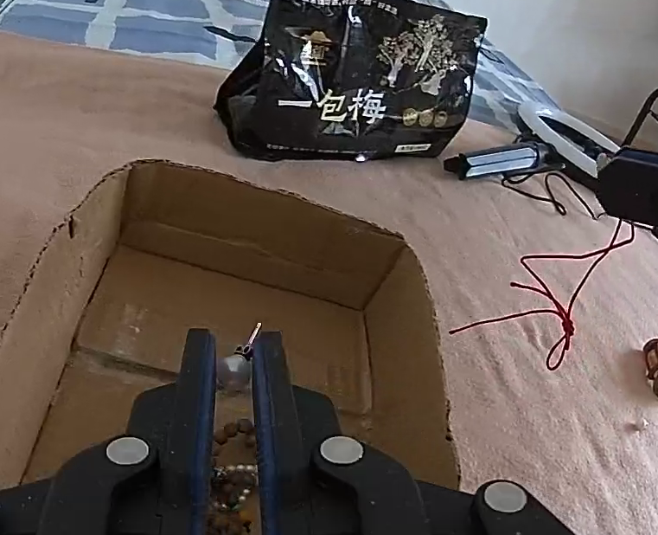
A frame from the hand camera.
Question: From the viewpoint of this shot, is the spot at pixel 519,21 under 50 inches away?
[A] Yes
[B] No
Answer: [B]

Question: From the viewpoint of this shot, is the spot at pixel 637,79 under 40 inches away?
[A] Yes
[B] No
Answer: [B]

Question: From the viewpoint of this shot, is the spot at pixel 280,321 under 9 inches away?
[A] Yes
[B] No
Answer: [B]

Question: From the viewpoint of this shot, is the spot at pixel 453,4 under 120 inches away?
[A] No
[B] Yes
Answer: [B]

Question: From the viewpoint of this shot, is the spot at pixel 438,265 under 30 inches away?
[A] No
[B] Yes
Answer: [B]

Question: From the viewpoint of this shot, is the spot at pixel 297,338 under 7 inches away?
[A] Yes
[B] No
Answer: [B]

